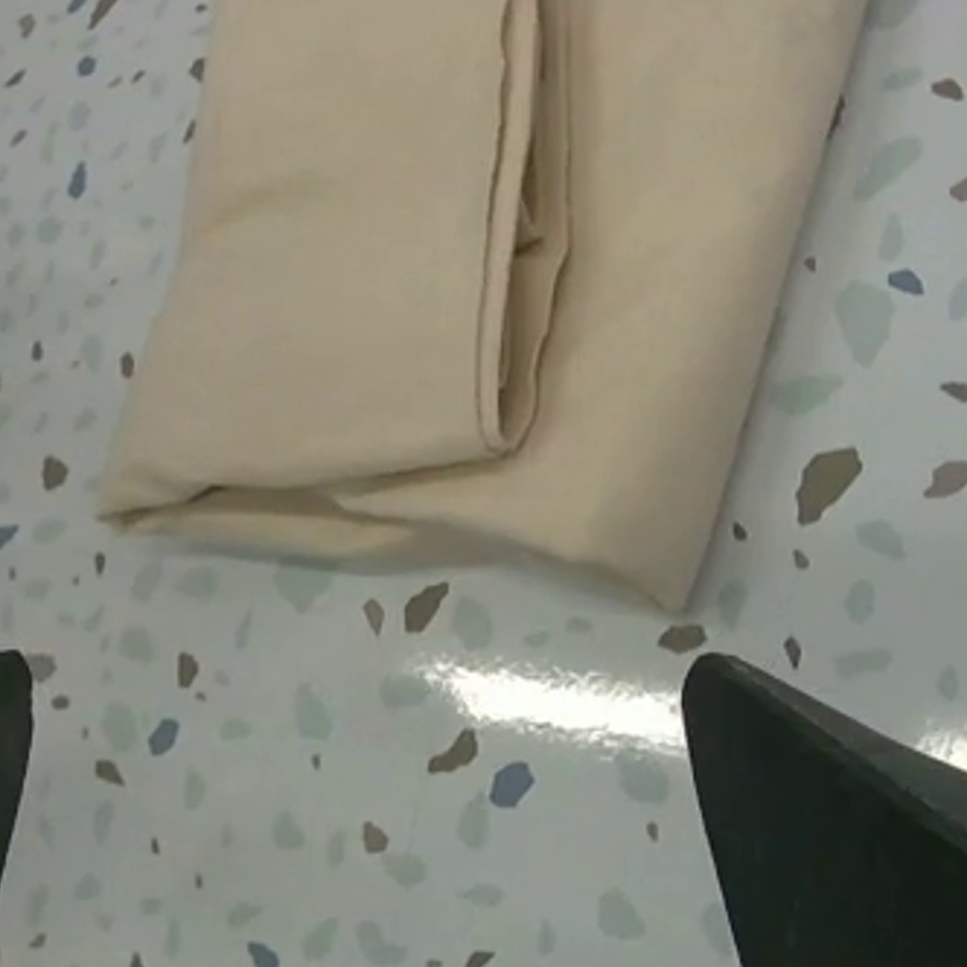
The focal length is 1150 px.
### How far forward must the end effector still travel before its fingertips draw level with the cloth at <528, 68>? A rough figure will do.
Approx. 27 cm

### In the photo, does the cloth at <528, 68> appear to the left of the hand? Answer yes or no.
No

